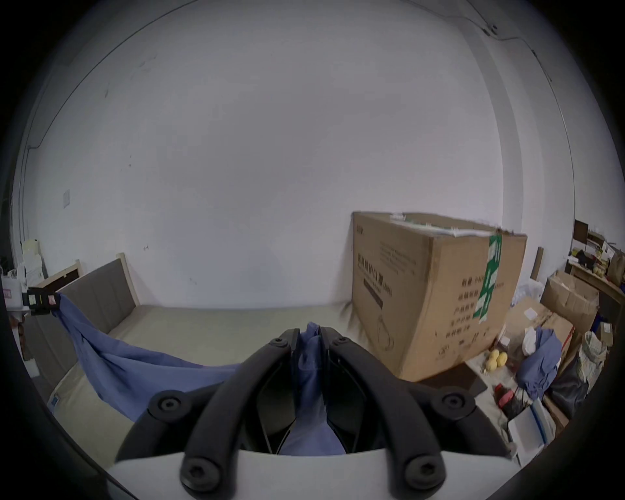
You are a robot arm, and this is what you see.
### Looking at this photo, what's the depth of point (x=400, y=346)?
46.5 cm.

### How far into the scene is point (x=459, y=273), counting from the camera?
35.6 cm.

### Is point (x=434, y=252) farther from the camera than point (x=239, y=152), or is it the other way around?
Point (x=239, y=152).

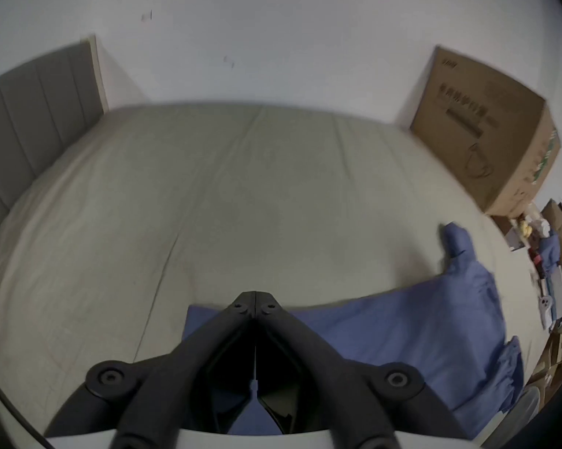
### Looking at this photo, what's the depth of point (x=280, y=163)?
46.1 cm.

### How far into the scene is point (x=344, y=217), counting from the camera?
38.4 cm.

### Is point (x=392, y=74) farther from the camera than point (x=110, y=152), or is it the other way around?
Point (x=392, y=74).

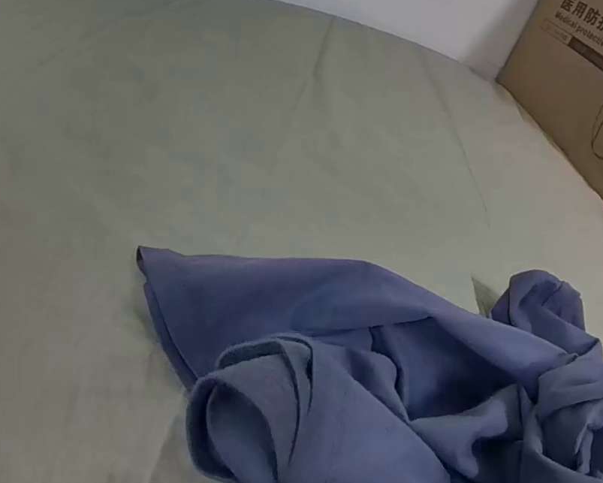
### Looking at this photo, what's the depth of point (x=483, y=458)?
18.7 cm.

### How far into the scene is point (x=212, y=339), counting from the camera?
20.6 cm.

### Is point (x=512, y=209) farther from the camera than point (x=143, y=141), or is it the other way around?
Point (x=512, y=209).

